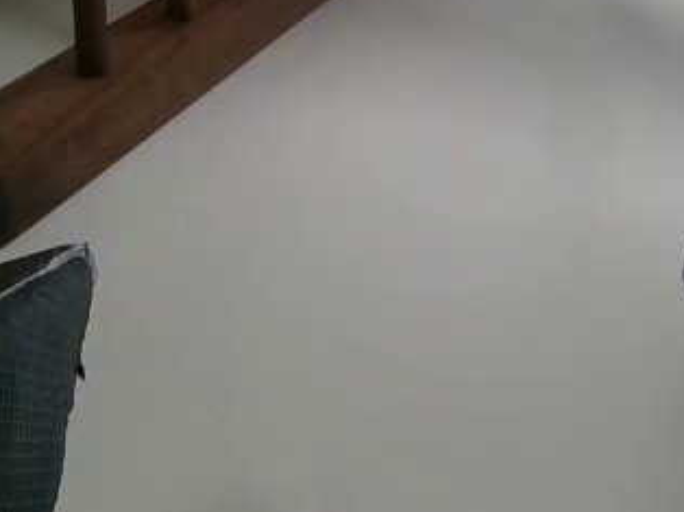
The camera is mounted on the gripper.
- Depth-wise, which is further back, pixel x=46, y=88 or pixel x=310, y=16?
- It's pixel x=310, y=16.
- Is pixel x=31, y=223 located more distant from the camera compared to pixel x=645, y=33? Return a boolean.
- false
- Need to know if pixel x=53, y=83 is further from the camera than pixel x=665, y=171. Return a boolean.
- false
